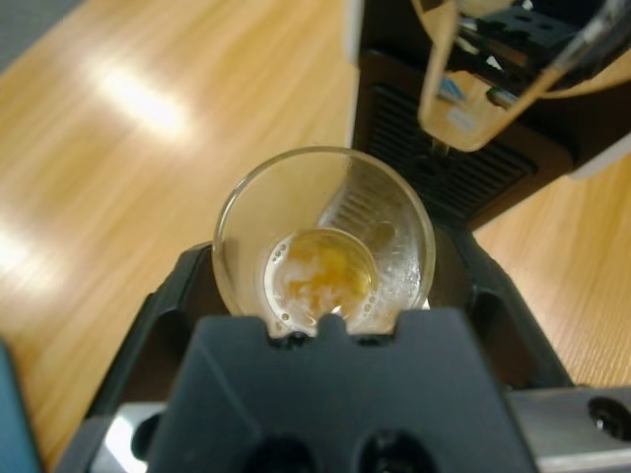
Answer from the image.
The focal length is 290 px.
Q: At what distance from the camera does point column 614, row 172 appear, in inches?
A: 9.4 in or so.
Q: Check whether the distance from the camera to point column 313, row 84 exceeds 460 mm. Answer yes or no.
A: no
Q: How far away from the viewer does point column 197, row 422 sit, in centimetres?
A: I'd estimate 4.3 cm.
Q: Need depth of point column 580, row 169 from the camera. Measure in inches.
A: Depth: 4.1 in.
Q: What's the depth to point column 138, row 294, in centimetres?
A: I'd estimate 20.4 cm.
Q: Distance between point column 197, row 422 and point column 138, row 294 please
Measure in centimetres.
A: I'd say 19.4 cm.
